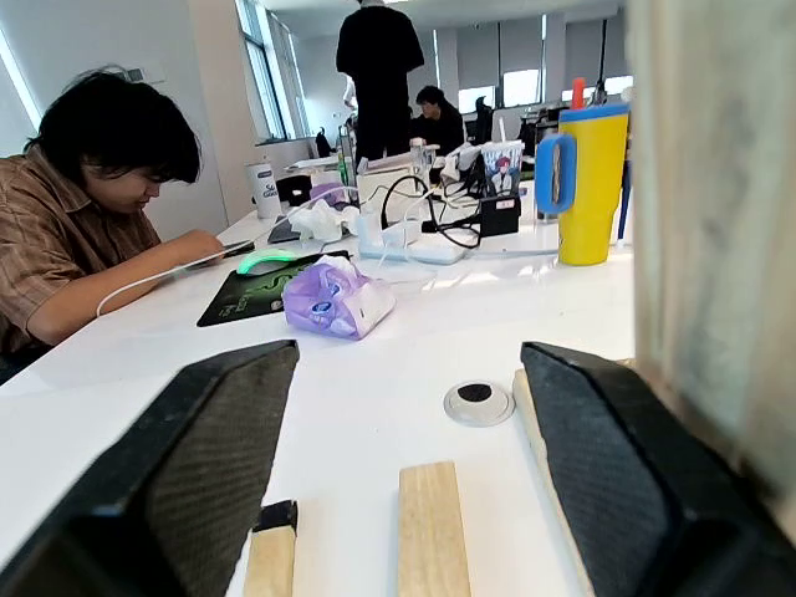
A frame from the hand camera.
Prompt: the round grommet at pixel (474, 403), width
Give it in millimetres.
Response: 57 millimetres.

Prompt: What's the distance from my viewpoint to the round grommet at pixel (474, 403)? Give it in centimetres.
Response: 31.3 centimetres.

